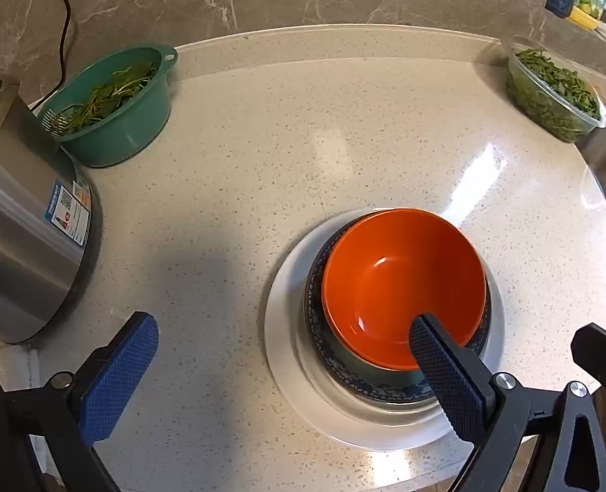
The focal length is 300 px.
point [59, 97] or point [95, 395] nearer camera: Point [95, 395]
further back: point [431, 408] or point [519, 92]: Point [519, 92]
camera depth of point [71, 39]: 31 cm
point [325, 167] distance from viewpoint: 35 cm
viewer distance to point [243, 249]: 31 cm
